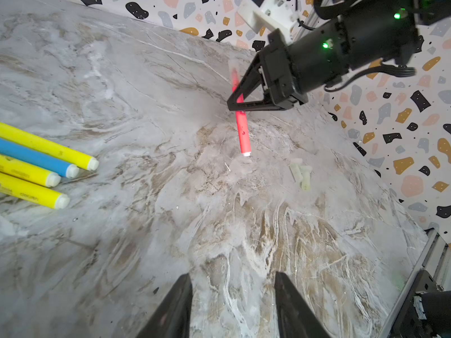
<question>how much do we translate the arm in the plane perpendicular to the gripper's axis to target the blue pen at pixel column 53, row 167</question>
<answer>left 189 mm / up 8 mm</answer>
<question>Sideways adjustment for the yellow pen at pixel column 21, row 188?</question>
<answer>left 199 mm</answer>
<question>if the hand moves 200 mm straight ahead, does it still fall short of the frosted pen cap at pixel column 72, row 171
Yes or no?</question>
<answer>no</answer>
<question>Say the move that gets the fingers lined up with the frosted pen cap at pixel column 72, row 171.</question>
<answer>left 174 mm / up 1 mm</answer>
<question>how far forward along the tool axis is the blue pen at pixel column 53, row 167 relative to the finger tips</question>
<answer>124 mm</answer>
